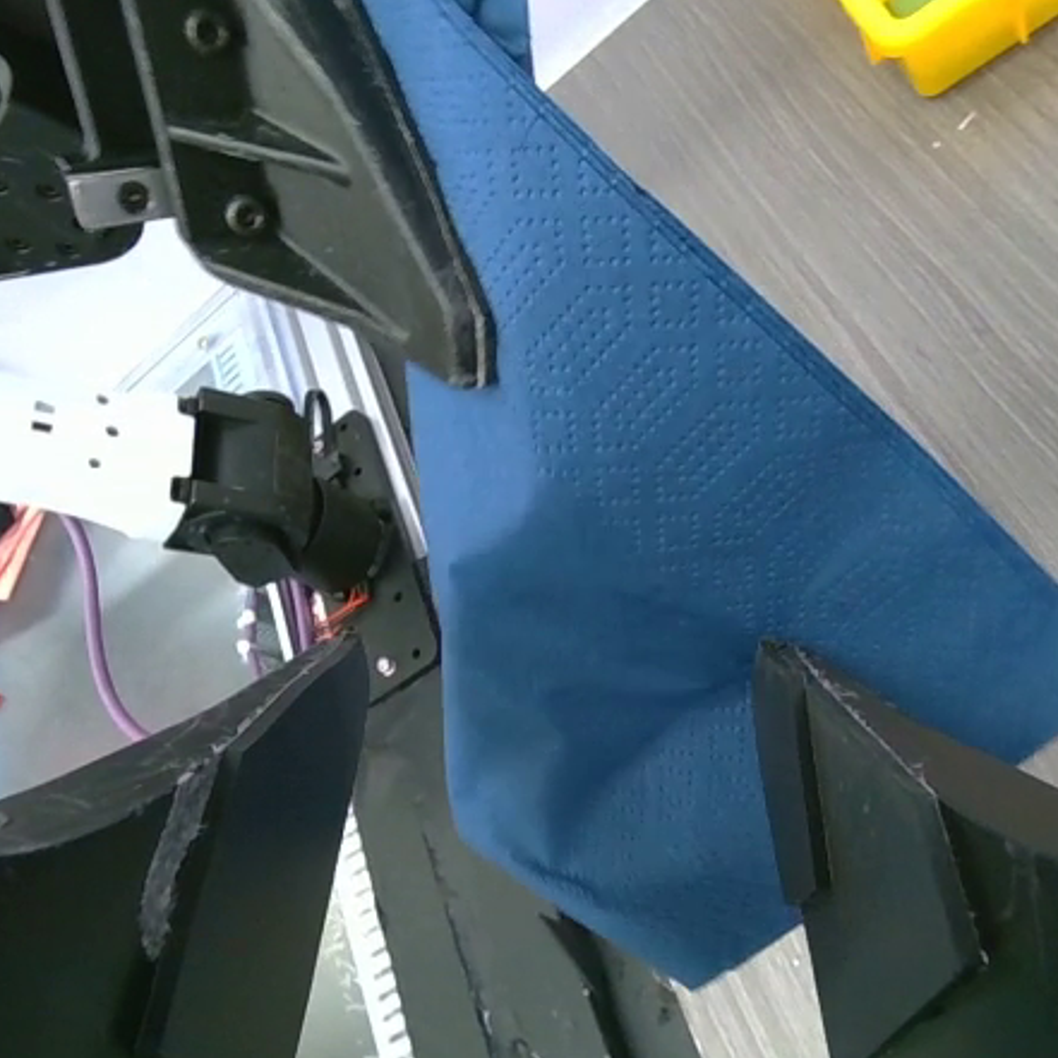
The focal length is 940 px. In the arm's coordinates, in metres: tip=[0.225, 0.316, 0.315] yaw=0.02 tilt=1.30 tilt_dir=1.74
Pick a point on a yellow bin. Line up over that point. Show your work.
Yellow bin: pixel (944, 27)
Spot straight below the gripper: (568, 671)
Error right in the picture ~ 0.073 m
Error up in the picture ~ 0.353 m
Picture right, in the arm's axes = (cos(yaw), sin(yaw)) = (cos(0.02), sin(0.02)) = (1.000, 0.020)
Picture up, in the arm's axes = (-sin(yaw), cos(yaw)) = (-0.020, 1.000)
Move = error right * picture right + error up * picture up = 0.073 * (1.000, 0.020) + 0.353 * (-0.020, 1.000) = (0.066, 0.354) m
New position = tip + move = (0.225, 0.316) + (0.066, 0.354) = (0.291, 0.670) m
Length of the move = sqrt(0.066**2 + 0.354**2) = 0.360 m
Lined up before the move (within 0.02 m)? 0.360 >= 0.02, so no
